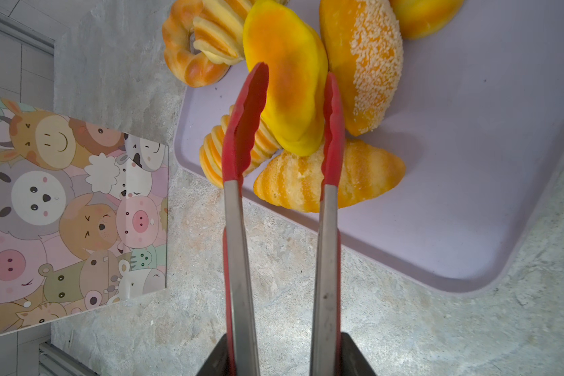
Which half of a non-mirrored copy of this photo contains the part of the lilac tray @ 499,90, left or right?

Right.

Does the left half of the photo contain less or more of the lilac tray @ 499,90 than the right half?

Less.

